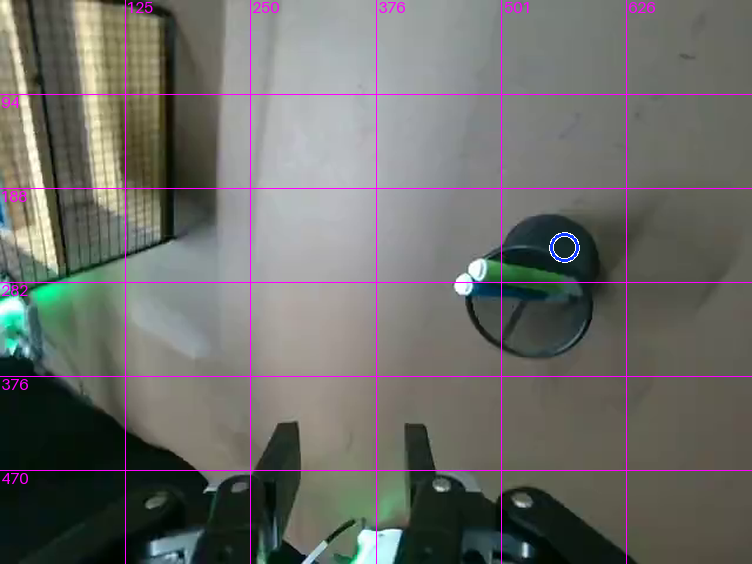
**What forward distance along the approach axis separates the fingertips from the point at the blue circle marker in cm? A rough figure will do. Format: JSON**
{"answer_cm": 19}

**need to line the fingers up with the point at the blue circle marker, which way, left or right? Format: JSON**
{"answer": "right"}

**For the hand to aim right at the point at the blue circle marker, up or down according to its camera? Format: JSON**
{"answer": "up"}

